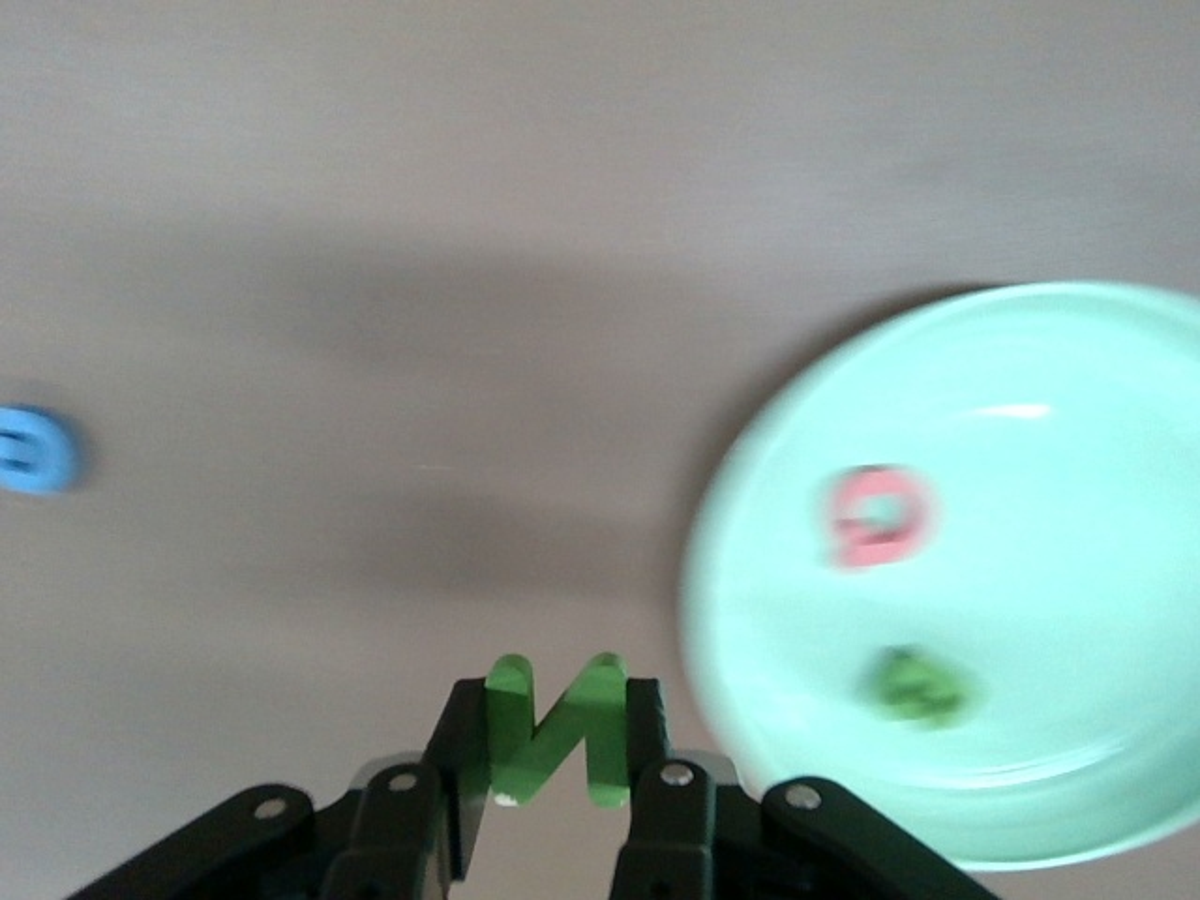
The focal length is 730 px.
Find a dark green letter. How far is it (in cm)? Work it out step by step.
Pixel: (917, 685)
Edges: (872, 669), (961, 710)
Span in the image = √((961 − 872)² + (710 − 669)²) = 98 px
Physical span ≈ 3.5 cm
Depth = focal length × physical span / span in the image = 730 × 3.5 / 98 = 26.1 cm
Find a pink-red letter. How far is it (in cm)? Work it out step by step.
Pixel: (878, 518)
Edges: (829, 517), (927, 517)
Span in the image = 927 − 829 = 98 px
Physical span ≈ 3.2 cm
Depth = focal length × physical span / span in the image = 730 × 3.2 / 98 = 23.8 cm
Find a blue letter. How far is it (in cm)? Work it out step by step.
Pixel: (34, 454)
Edges: (44, 409), (44, 494)
Span in the image = 494 − 409 = 85 px
Physical span ≈ 3.1 cm
Depth = focal length × physical span / span in the image = 730 × 3.1 / 85 = 26.6 cm
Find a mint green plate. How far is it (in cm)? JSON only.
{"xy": [1062, 450], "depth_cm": 23.1}
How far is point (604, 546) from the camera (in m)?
0.254
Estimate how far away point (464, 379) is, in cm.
24.3
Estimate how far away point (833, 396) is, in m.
0.223
